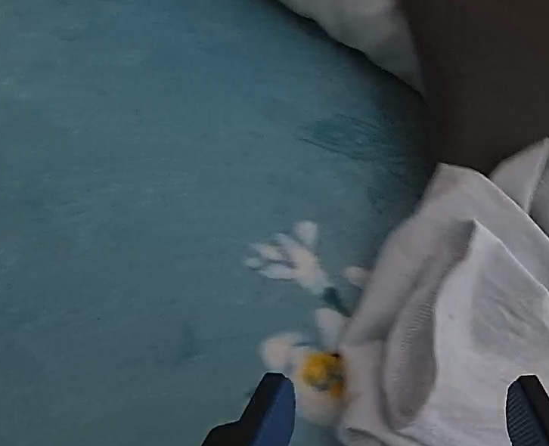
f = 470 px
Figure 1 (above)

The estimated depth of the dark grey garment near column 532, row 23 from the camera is 17.2 cm.
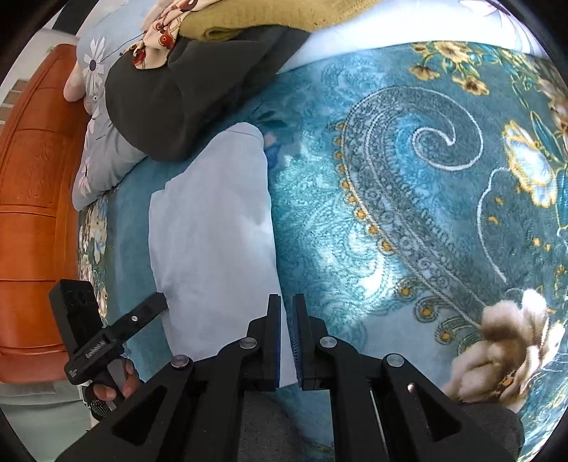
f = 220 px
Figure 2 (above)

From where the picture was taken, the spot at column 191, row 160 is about 26.9 cm away.
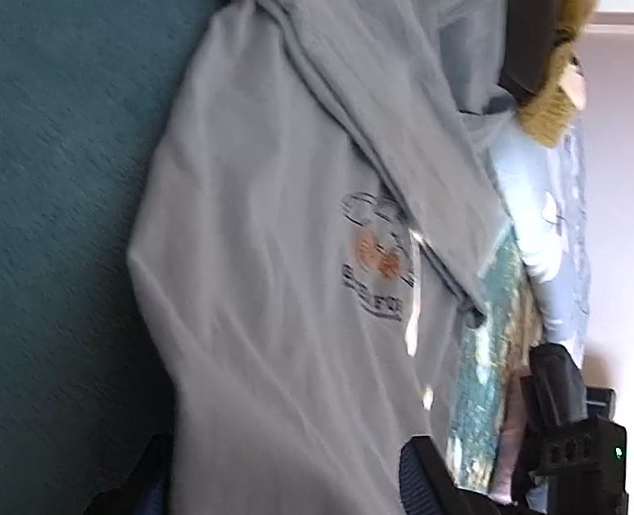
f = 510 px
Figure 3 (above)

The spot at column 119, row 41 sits 15.3 cm from the camera.
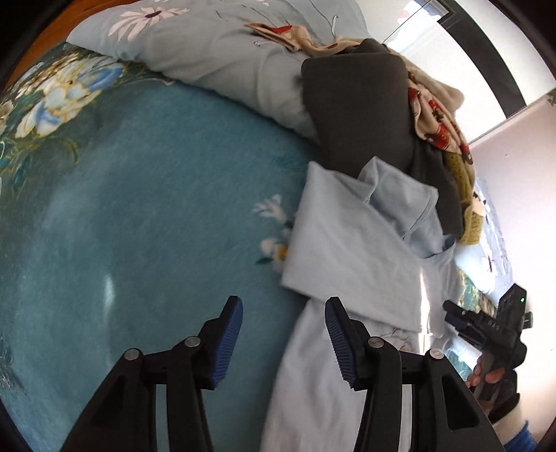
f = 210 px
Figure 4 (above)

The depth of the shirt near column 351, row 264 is 20.0 cm.
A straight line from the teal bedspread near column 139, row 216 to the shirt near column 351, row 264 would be 19.7 cm long.
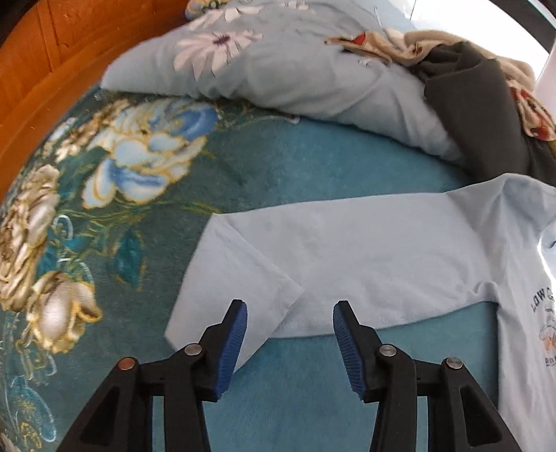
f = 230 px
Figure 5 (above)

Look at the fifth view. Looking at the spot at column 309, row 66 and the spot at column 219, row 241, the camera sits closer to the spot at column 219, row 241.
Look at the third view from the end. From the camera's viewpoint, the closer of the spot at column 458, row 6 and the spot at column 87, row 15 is the spot at column 87, row 15.
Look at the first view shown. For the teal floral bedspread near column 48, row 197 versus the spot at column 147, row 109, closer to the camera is the teal floral bedspread near column 48, row 197.
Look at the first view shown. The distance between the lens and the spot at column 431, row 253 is 16.9 cm.
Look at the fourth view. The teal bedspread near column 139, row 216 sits 14.6 cm from the camera.
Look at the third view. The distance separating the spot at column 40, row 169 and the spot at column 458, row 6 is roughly 26.8 cm.
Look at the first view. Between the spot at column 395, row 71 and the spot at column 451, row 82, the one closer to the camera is the spot at column 451, row 82.
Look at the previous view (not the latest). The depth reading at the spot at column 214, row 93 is 21.6 cm.
